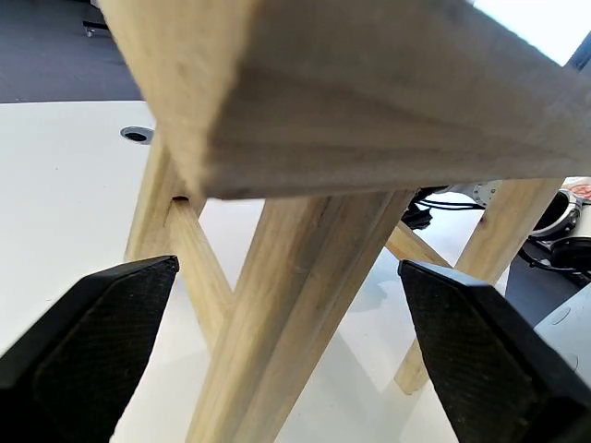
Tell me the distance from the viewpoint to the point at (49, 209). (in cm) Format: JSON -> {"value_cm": 28.1}
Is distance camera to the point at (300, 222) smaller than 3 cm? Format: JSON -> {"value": false}
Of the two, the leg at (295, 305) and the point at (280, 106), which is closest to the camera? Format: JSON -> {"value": "point at (280, 106)"}
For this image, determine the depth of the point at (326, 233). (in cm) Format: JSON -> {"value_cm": 6.8}
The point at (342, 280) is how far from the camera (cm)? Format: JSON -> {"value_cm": 8.1}
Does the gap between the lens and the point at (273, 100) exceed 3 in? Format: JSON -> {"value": false}
